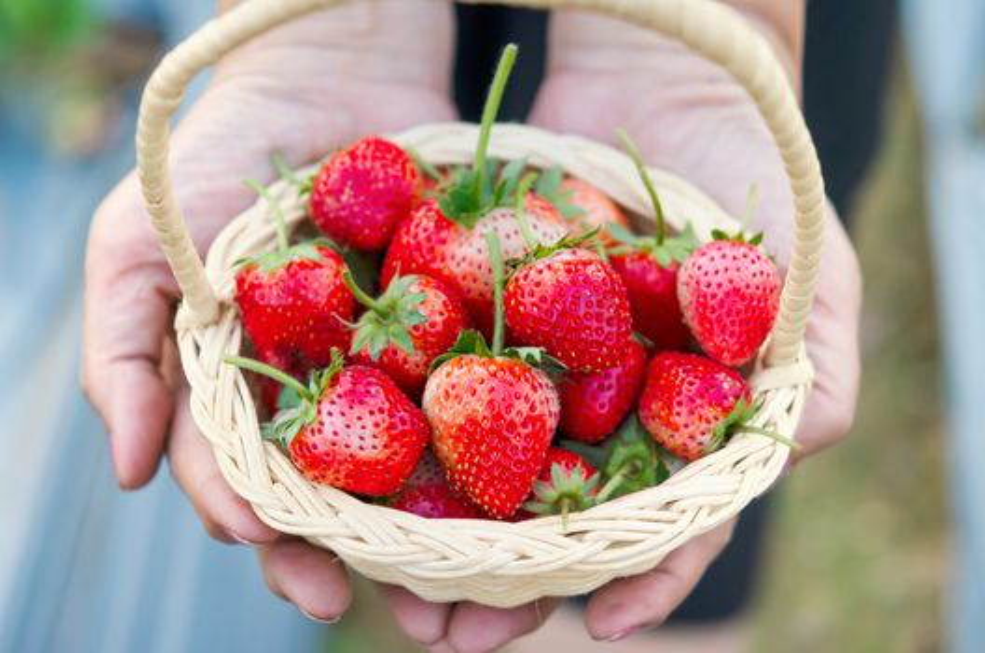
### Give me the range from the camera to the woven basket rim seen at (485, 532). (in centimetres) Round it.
Approximately 41 cm

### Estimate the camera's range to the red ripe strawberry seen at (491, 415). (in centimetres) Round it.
Approximately 42 cm

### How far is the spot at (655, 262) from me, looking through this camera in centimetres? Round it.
Approximately 46 cm

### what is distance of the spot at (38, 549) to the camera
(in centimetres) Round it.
Approximately 60 cm

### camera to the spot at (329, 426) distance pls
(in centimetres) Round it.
Approximately 42 cm

